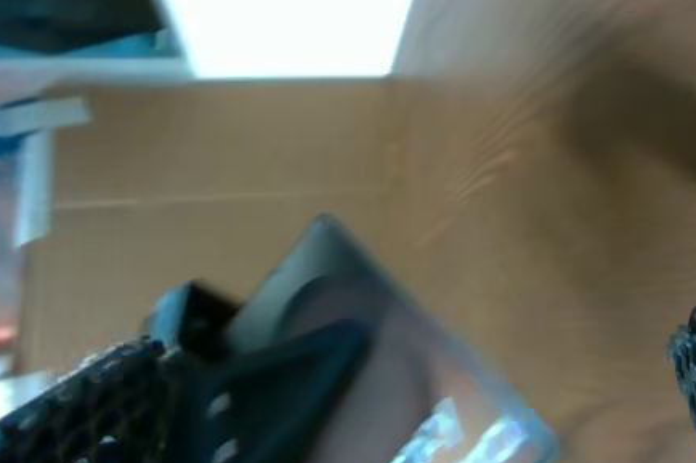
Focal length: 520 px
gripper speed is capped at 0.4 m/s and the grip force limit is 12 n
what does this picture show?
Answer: a blurry close-up of a dark gripper-like part and a clear, rounded-corner piece in front of brown surfaces, with a bright white patch at the top.
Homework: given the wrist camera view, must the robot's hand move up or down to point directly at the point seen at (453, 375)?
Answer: Down
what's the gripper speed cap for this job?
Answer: the gripper speed is capped at 0.4 m/s.
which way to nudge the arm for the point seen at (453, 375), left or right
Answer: Right
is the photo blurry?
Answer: yes, quite blurry
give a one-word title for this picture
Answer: blur
